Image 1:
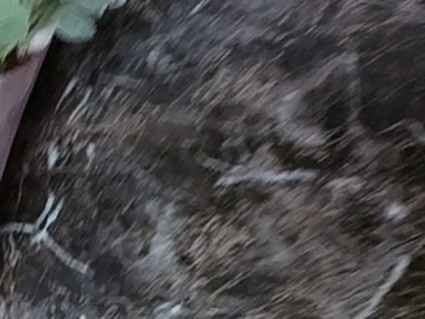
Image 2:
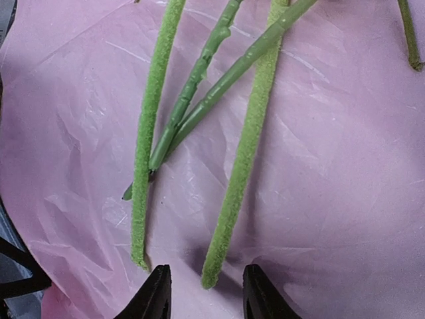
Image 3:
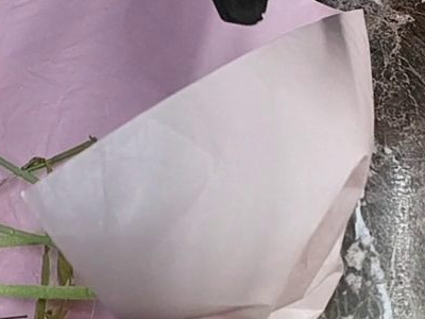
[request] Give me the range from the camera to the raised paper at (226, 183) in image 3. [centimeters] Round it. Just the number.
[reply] 7
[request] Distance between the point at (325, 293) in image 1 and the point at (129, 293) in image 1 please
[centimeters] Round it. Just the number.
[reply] 10
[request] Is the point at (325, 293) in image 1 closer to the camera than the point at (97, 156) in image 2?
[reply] No
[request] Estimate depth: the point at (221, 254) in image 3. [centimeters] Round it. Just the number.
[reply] 7
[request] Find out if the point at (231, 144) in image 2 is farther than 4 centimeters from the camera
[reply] Yes
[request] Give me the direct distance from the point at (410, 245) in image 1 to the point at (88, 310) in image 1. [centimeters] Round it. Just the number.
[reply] 17
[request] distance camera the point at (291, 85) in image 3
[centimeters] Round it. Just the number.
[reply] 8
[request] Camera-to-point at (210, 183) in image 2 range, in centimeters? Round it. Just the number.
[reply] 9
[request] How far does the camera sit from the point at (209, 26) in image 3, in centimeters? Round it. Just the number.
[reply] 26
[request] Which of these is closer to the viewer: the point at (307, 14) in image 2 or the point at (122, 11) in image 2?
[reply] point at (307, 14) in image 2
